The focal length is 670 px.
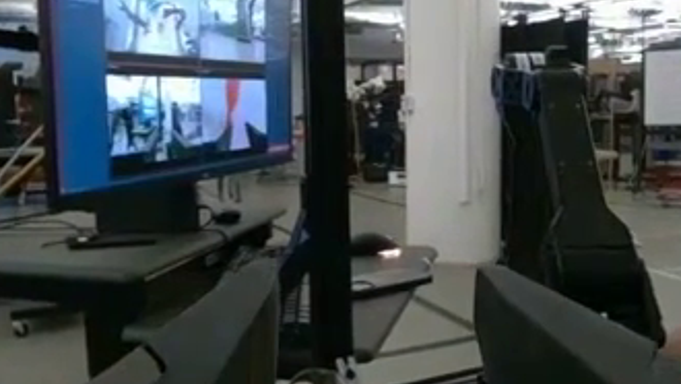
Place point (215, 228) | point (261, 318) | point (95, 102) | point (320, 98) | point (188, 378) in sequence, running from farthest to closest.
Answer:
point (215, 228), point (95, 102), point (320, 98), point (261, 318), point (188, 378)

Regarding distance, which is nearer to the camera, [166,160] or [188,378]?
[188,378]

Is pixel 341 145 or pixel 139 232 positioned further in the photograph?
pixel 139 232

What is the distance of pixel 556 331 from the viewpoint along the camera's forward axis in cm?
8.1

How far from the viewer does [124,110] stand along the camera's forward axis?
3.172ft

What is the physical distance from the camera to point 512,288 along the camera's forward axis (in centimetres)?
9.6

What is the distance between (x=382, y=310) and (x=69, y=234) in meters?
0.56

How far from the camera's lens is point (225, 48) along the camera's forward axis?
3.926 feet

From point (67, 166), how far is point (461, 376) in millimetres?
577

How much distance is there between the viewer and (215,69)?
1.17m

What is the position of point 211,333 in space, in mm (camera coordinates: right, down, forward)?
(-15, 17, 79)

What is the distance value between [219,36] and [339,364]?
2.308ft

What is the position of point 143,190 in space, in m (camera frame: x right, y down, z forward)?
(-0.302, -0.002, 1.012)

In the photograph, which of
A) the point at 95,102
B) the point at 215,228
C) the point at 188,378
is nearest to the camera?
the point at 188,378

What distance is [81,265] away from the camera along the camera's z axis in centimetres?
94.9

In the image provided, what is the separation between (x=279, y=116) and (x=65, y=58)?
575 millimetres

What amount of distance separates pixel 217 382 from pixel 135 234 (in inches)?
43.36

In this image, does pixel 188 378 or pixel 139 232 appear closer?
pixel 188 378

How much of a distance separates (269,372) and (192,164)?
1.05 metres

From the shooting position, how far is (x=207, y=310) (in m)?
0.09

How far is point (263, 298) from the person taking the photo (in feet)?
0.30

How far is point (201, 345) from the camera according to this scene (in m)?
0.07

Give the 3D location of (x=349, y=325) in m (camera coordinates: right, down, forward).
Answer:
(0.009, 0.137, 0.696)
